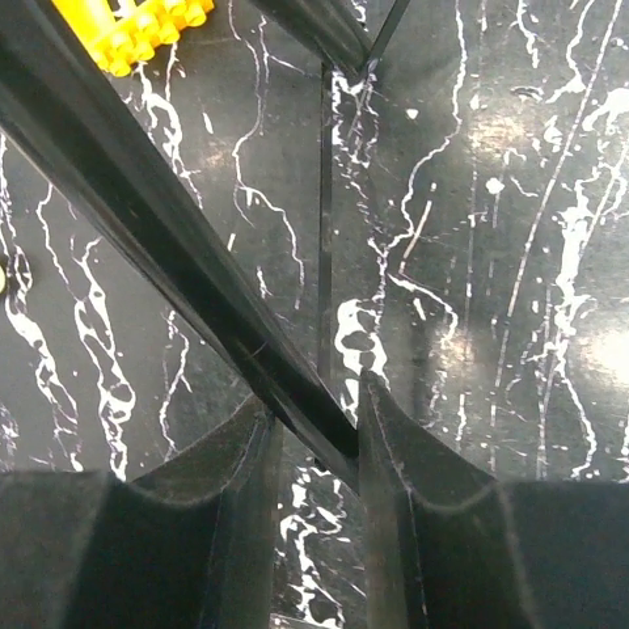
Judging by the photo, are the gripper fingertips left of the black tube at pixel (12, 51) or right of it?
Right.
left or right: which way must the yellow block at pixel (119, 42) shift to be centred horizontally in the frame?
Right.
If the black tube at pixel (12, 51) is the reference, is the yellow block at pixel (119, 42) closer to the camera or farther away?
Farther.
